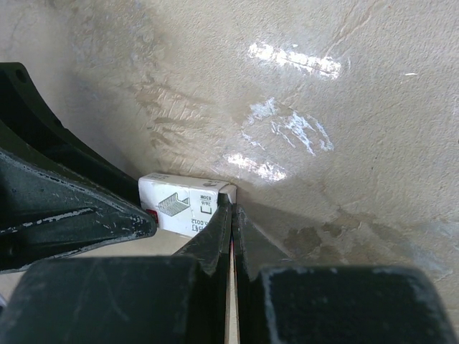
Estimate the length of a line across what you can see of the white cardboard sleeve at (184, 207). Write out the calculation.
Real size ~ 3.2 cm
Edge pixels: (181, 233), (188, 177)
Size in the image = sqrt((188 - 181)**2 + (233 - 177)**2) = 56 px
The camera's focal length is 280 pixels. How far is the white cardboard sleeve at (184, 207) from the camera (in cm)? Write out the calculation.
Depth = focal length * real size / size in the image = 280 * 3.2 / 56 = 16.0 cm
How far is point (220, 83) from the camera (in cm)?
15.0
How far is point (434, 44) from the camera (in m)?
0.10
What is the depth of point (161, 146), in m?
0.18
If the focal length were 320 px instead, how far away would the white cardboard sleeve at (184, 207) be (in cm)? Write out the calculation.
Depth = focal length * real size / size in the image = 320 * 3.2 / 56 = 18.3 cm
